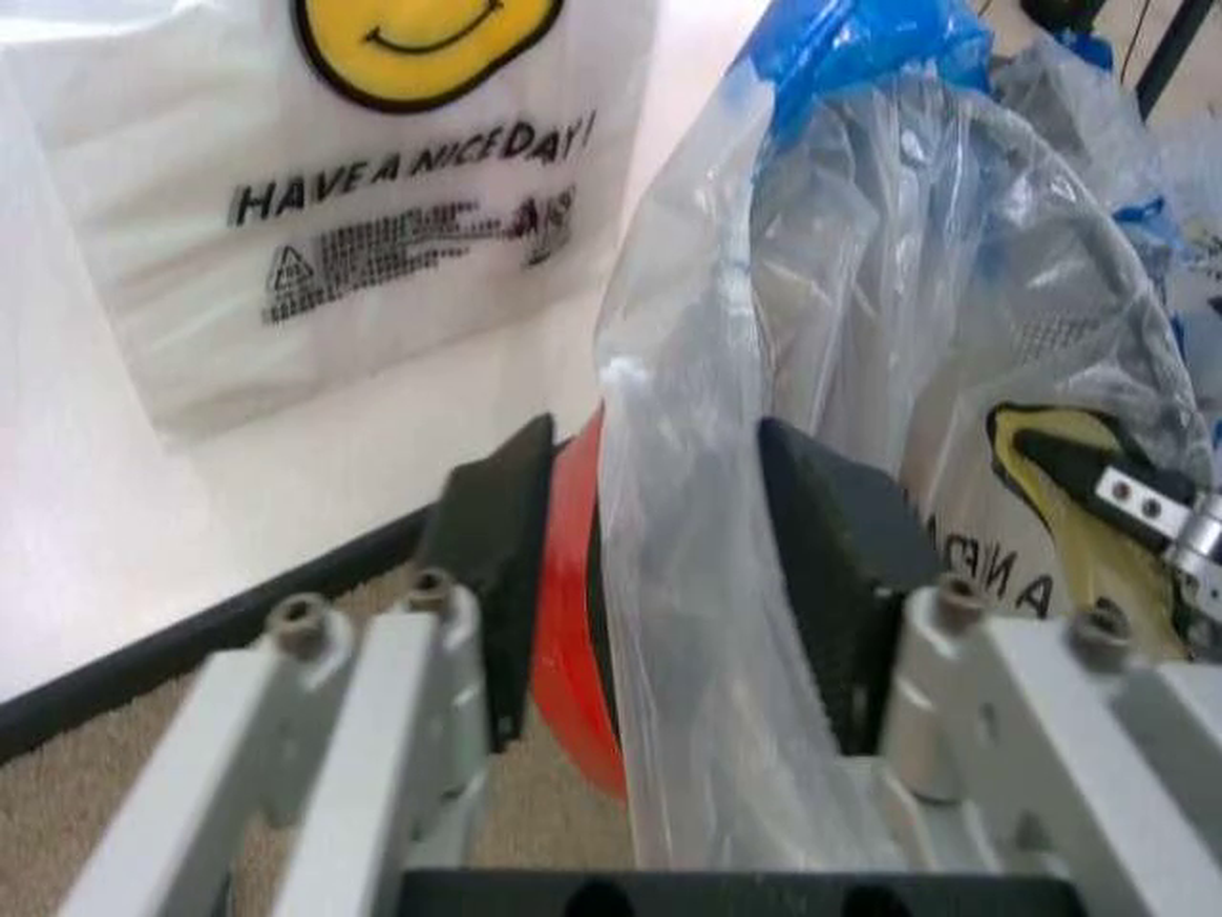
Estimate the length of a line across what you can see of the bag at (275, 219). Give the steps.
True size ~ 31.2 cm
Edges: (69, 219), (617, 219)
Size in pixels = 617 - 69 = 548 px
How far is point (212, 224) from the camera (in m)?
0.280
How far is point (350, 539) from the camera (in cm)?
53.0
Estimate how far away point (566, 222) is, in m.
0.412
